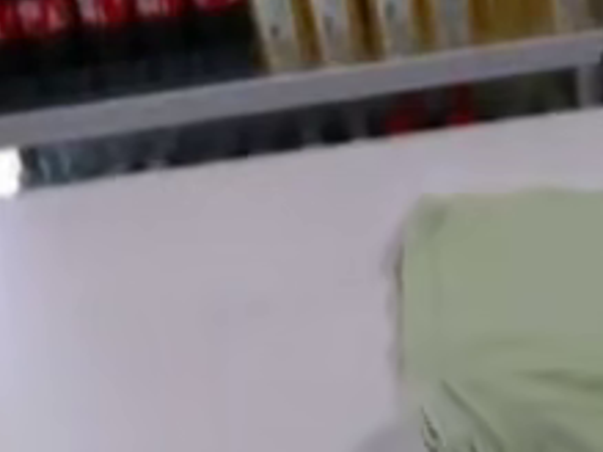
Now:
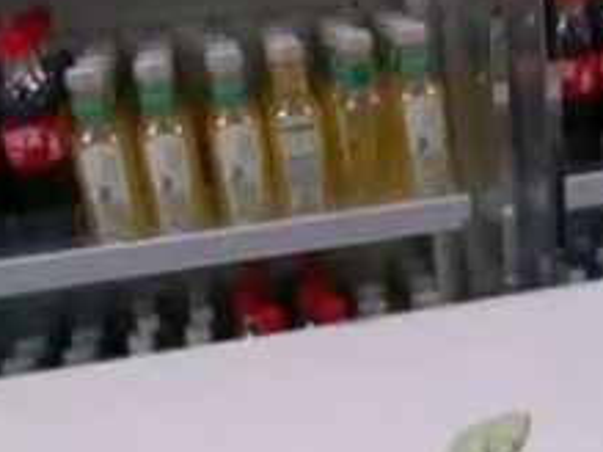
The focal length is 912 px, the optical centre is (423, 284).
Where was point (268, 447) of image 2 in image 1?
[383, 211]
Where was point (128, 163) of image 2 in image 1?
[293, 3]
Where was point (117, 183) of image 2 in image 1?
[284, 21]
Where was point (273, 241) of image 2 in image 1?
[423, 73]
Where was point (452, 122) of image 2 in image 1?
out of view
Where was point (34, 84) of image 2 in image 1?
out of view
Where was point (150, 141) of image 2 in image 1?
out of view
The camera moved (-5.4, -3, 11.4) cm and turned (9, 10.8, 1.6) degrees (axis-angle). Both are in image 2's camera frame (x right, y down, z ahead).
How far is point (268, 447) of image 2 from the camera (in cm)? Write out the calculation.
Same point in image 1: (383, 211)
Lens distortion: small
With the camera's turn undone = (383, 211) rotated by (-9, -10.8, -1.6) degrees = (207, 359)
Parallax in y = 359 - 447 = -88 px
Pixels from centre = 359 - 284 = 75 px
Depth = (focal length * move down - pixels from centre * move ahead) / parallax = (912 * (-3) - 75 * 11.4) / (-88) = (-2736 - 855) / (-88) = -3591 / (-88) = 40.8 cm
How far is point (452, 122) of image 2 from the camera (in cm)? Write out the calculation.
Same point in image 1: out of view, so can't triangulate
Depth by eye ≈ 107.0 cm
